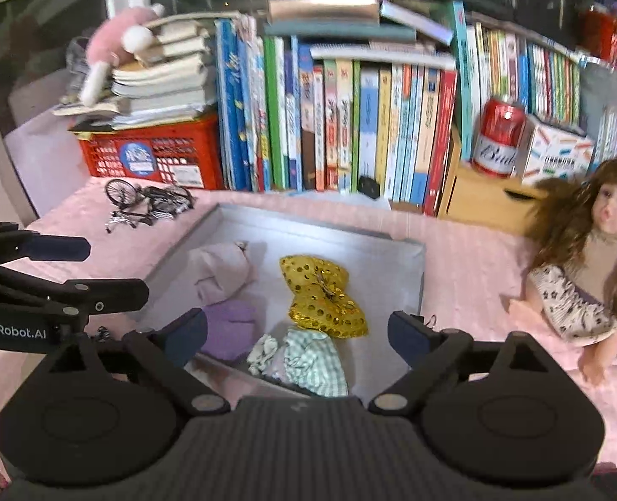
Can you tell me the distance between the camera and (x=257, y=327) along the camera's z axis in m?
0.309

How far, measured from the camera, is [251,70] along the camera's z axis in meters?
0.400

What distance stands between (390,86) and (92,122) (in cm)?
57.8

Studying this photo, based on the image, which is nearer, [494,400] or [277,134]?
[494,400]

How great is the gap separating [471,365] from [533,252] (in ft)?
1.432

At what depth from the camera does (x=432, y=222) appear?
0.461m

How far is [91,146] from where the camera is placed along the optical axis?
55.0cm

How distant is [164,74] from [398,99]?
36.0cm

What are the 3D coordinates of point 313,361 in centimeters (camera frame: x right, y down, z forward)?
(0.4, 9.1, 24.7)

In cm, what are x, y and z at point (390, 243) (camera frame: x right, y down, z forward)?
(10.4, -0.8, 39.3)

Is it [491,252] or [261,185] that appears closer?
[491,252]

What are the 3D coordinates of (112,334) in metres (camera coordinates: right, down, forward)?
(-0.229, 0.102, 0.309)

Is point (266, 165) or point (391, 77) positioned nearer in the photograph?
point (391, 77)

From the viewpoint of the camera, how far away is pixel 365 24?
344 millimetres

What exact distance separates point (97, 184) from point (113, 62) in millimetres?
289

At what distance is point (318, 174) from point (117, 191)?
1.205ft

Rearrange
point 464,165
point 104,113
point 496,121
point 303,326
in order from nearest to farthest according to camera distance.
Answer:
point 303,326
point 496,121
point 464,165
point 104,113

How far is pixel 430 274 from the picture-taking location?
0.382 meters

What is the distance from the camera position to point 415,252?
1.262 ft

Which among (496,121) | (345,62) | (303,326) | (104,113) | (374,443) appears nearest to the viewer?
(374,443)

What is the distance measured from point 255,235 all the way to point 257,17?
0.318 meters

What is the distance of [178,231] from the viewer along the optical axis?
0.454 metres

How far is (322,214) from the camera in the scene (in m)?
0.482
